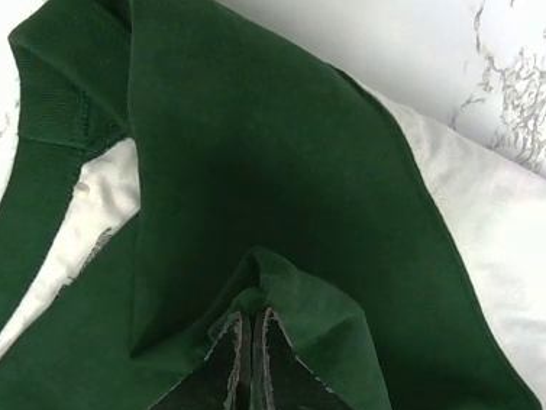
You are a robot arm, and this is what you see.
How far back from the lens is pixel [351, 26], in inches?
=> ~8.8 in
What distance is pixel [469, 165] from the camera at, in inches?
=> ~8.7 in
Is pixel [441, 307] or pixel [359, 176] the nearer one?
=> Pixel [359, 176]
